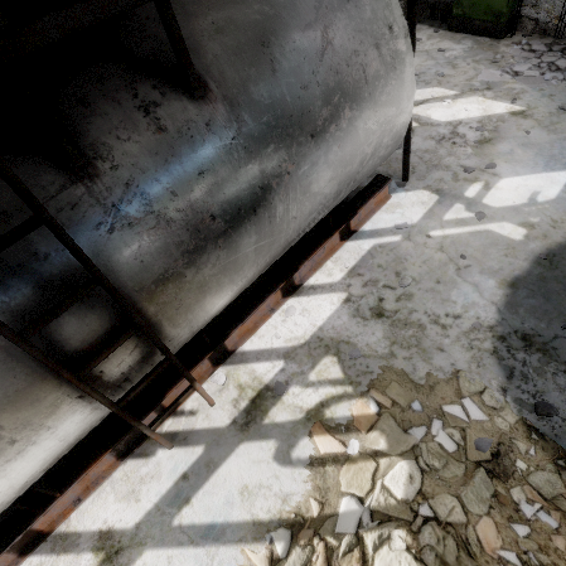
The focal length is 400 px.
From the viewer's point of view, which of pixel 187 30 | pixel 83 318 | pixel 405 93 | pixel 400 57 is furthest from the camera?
pixel 405 93

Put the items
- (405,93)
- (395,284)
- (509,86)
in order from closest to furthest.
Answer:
1. (405,93)
2. (395,284)
3. (509,86)

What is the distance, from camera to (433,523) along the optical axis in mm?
3264

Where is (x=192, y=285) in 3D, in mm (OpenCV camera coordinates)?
(-807, 16, 3701)

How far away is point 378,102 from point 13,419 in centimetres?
448

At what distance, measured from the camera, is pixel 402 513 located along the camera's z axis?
3.44m

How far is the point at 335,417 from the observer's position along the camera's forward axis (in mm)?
4547

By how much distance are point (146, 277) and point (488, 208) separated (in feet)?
16.7

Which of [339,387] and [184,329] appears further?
[339,387]

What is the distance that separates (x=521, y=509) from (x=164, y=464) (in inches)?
142

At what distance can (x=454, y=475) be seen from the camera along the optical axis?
3.69 meters

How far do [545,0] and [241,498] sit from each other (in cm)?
1115

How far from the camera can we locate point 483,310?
4.94 metres

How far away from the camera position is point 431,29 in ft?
32.5

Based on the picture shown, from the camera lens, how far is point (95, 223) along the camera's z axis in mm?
3001

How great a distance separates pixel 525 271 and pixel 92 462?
5.63m

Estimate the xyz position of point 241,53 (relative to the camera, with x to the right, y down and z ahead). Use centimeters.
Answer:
(-35, -199, 345)

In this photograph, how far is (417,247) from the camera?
5754 millimetres

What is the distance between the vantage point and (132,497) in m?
4.52

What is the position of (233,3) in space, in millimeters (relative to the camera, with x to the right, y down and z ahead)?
(-425, -2462, 3497)

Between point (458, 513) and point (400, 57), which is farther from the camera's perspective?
point (400, 57)

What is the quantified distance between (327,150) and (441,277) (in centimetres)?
246
